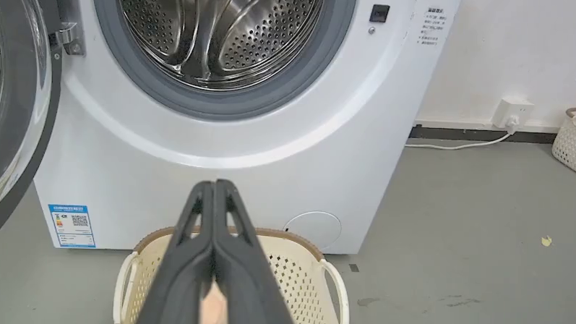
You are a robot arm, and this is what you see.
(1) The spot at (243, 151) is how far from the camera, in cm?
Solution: 57.0 cm
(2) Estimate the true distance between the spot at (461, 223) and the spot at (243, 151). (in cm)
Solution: 63.9 cm
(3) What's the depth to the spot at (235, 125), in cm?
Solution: 54.7 cm
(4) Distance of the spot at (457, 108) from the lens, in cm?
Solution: 124.9 cm
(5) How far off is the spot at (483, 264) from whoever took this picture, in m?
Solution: 0.833 m
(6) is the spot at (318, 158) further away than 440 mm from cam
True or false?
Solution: true
